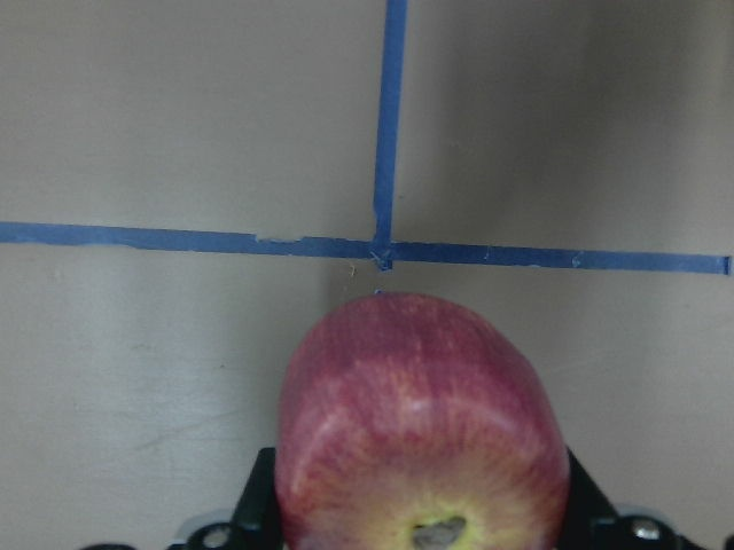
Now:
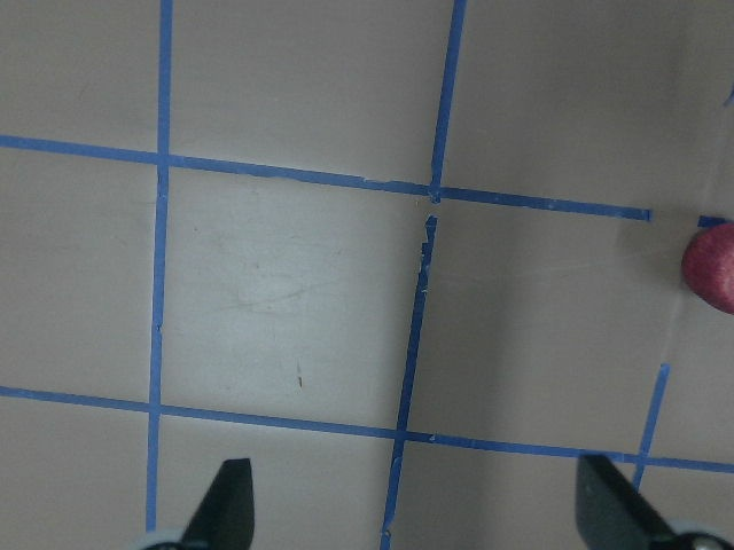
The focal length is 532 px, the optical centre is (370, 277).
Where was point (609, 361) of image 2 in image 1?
[675, 494]
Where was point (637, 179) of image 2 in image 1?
[707, 208]
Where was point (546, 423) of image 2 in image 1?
out of view
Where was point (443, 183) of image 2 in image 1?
[395, 236]
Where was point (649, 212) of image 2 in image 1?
[727, 259]
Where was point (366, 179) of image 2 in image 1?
[260, 237]
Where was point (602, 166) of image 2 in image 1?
[653, 191]
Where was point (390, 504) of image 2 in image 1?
out of view
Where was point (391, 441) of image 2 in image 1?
out of view
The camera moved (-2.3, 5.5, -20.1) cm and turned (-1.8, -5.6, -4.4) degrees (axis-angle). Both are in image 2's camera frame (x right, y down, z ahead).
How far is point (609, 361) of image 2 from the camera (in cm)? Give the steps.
In image 1: (675, 494)
Lens distortion: small
With the camera's turn undone = (675, 494) rotated by (1.8, 5.6, 4.4) degrees = (725, 513)
Parallax in y = 513 − 361 = 152 px
Pixels from centre = 513 − 277 = 236 px
Depth = (focal length × move down − pixels from centre × move ahead) ÷ parallax = (532 × 5.5 − 236 × (-20.1)) ÷ 152 = (2926 − (-4743.6)) ÷ 152 = 7669.6 ÷ 152 = 50.5 cm
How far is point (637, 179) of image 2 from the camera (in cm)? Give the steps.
In image 1: (707, 208)
Lens distortion: small
With the camera's turn undone = (707, 208) rotated by (1.8, 5.6, 4.4) degrees = (792, 216)
Parallax in x = 792 − 637 = 155 px
Pixels from centre = 792 − 370 = 422 px
Depth = (focal length × move right − pixels from centre × move ahead) ÷ parallax = (532 × (-2.3) − 422 × (-20.1)) ÷ 155 = (-1223.6 − (-8482.2)) ÷ 155 = 7258.6 ÷ 155 = 46.8 cm
